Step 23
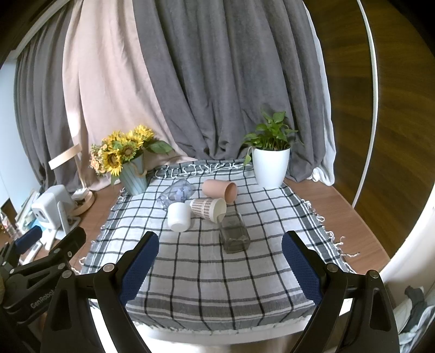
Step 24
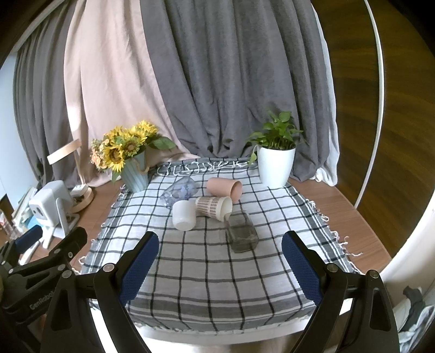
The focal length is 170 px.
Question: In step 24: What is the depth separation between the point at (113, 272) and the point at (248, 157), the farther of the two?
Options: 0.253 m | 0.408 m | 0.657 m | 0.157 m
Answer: 0.657 m

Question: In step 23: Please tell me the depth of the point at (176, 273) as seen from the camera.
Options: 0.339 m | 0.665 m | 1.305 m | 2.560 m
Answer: 0.339 m

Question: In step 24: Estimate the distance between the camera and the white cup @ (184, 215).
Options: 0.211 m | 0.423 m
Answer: 0.423 m

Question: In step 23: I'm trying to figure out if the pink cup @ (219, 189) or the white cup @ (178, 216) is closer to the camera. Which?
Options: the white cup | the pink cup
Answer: the white cup

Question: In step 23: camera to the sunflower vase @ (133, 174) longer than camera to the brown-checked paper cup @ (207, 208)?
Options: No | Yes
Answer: Yes

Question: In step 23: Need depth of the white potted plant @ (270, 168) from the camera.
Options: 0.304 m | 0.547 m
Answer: 0.547 m

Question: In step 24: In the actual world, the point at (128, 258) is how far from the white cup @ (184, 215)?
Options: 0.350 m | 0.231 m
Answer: 0.350 m

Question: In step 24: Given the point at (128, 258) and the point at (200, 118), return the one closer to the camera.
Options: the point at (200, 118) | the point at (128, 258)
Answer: the point at (128, 258)

